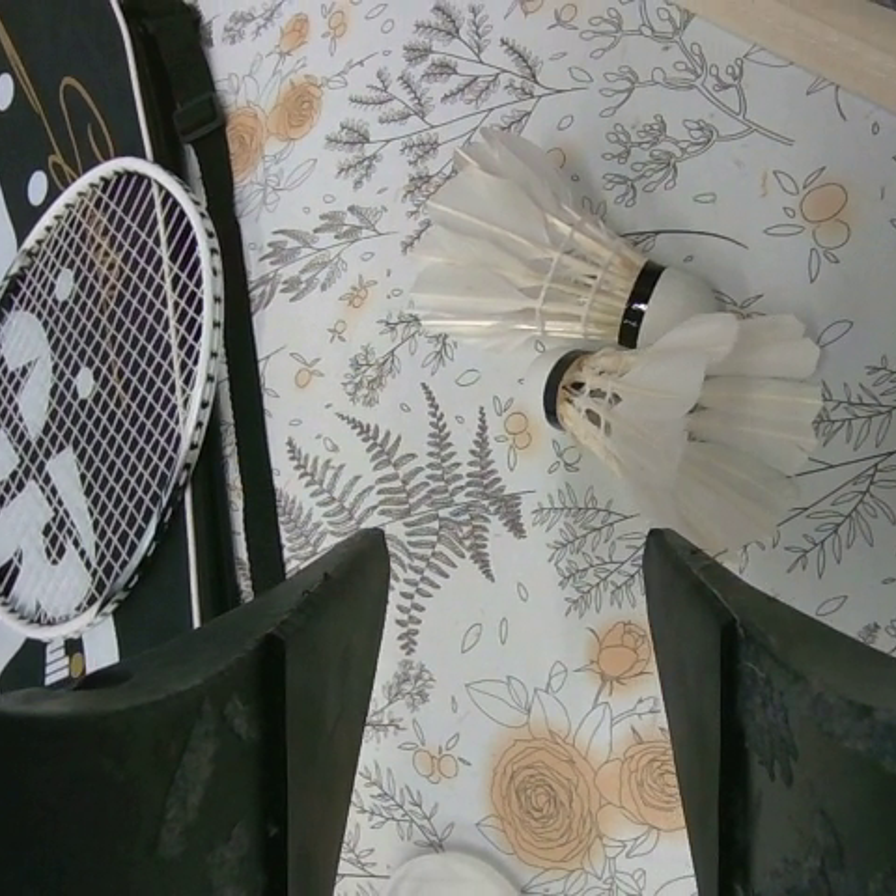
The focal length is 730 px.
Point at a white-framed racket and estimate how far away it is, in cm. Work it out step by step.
Position in the image: (90, 381)
Edges: (18, 629), (154, 165)
Size in pixels = √((154 − 18)² + (629 − 165)²) = 484 px
Actual size ≈ 23.6 cm
Depth = focal length × actual size / size in pixels = 730 × 23.6 / 484 = 35.6 cm
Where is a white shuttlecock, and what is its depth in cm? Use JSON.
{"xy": [521, 266], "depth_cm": 20.4}
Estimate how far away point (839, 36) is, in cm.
20.7
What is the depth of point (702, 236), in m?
0.226
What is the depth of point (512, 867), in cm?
23.8
